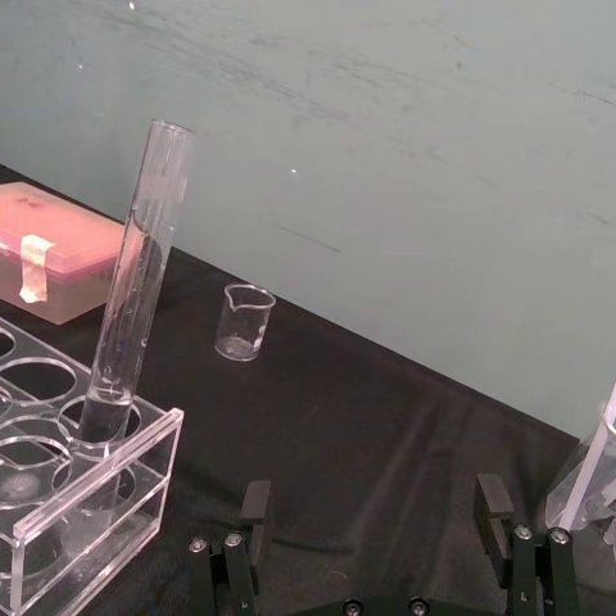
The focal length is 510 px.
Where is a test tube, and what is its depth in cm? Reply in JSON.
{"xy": [167, 157], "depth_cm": 18.5}
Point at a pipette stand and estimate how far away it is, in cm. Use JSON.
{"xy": [41, 512], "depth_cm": 15.7}
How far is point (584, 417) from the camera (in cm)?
72.7
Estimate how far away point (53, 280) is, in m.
0.340
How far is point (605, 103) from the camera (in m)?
0.598
